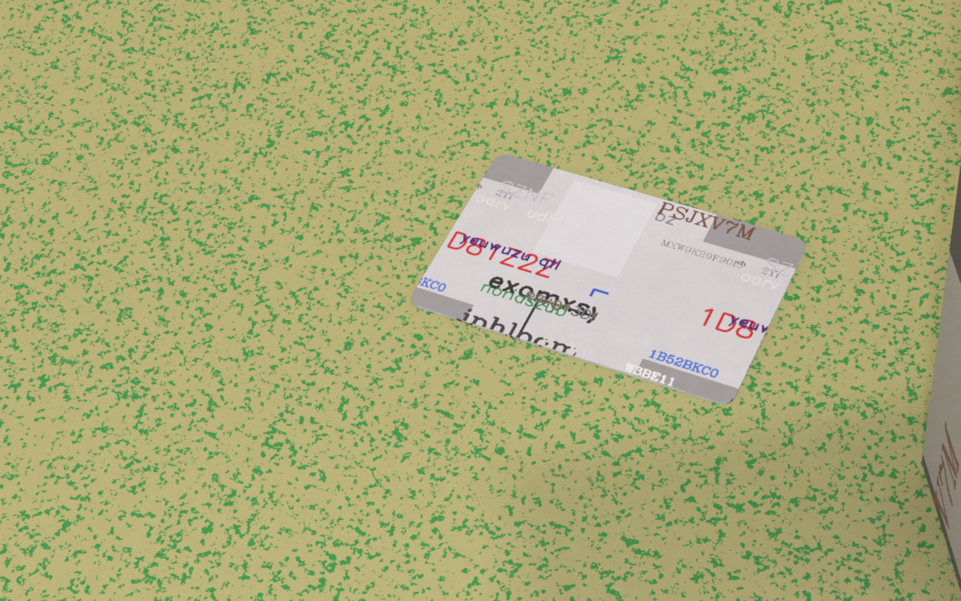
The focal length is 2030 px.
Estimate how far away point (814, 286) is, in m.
0.499
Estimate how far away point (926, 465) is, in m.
0.459
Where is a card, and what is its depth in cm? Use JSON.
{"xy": [612, 277], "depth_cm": 50.6}
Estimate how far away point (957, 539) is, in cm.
43.7
